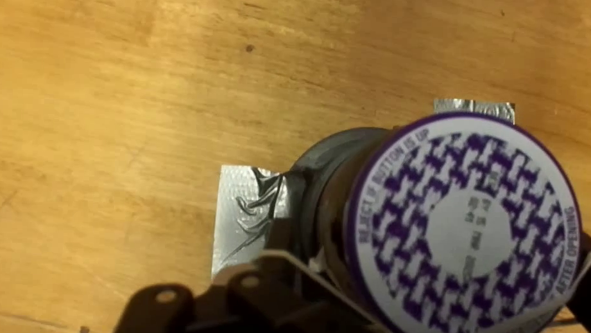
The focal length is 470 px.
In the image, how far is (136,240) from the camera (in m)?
0.25

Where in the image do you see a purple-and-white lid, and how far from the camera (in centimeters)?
[469, 230], 11.6 centimeters

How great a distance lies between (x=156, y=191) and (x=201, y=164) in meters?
0.03

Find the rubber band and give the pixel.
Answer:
[334, 290]

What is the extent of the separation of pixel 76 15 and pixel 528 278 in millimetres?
248

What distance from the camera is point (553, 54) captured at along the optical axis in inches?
10.53

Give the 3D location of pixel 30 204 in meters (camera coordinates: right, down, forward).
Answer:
(-0.133, 0.019, 0.249)

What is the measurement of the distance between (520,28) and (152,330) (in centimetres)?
26.0

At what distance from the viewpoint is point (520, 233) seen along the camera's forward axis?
11.7 cm

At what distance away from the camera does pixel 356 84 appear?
0.26 m

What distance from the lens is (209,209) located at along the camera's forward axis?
25.3 centimetres

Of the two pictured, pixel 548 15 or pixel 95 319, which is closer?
pixel 95 319

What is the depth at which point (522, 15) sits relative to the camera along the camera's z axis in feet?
0.88

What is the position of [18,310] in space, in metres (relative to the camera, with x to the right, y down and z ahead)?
(-0.136, 0.072, 0.245)

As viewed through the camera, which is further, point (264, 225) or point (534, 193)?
point (264, 225)

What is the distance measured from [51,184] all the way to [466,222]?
214mm

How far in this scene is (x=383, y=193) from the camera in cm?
11.5

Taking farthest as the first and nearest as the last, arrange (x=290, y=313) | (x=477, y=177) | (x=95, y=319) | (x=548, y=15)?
(x=548, y=15) > (x=95, y=319) > (x=477, y=177) > (x=290, y=313)

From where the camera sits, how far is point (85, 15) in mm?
258
